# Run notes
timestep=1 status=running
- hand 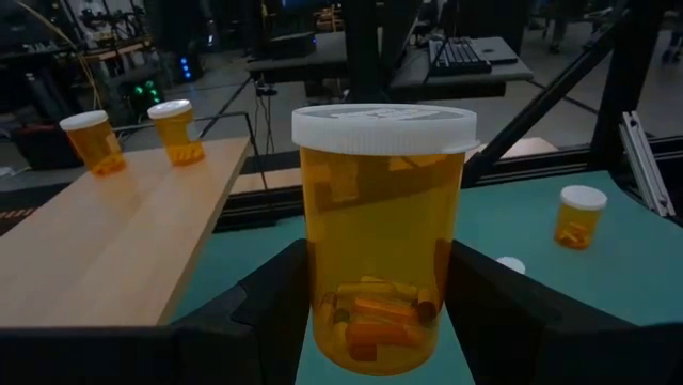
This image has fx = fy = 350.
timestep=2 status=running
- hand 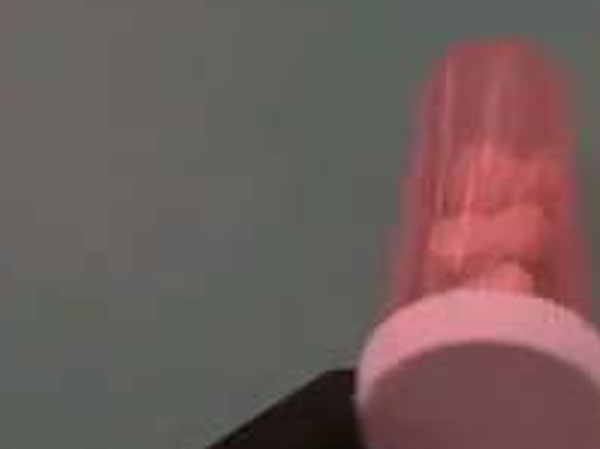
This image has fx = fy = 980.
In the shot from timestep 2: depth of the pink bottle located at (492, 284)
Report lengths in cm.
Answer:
I'd say 9.6cm.
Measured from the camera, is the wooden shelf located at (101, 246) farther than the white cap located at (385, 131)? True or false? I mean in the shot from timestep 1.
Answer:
true
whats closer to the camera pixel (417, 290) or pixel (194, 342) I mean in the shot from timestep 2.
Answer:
Closer: pixel (417, 290)
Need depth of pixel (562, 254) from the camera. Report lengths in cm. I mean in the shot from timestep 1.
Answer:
Roughly 40.5cm from the viewpoint.
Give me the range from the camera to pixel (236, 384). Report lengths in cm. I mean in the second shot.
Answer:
Maybe 12.6cm.
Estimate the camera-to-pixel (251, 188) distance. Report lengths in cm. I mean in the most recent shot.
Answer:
Pixel (251, 188) sits about 15.5cm away.
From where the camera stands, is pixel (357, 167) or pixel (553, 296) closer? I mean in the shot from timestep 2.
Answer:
Pixel (553, 296), I think.
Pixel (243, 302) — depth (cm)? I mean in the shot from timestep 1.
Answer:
Somewhere near 6.6cm.
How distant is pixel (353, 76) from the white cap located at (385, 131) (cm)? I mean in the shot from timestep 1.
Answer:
They're about 40.1cm apart.
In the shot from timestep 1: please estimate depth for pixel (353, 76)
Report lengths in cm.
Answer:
It's about 44.2cm away.
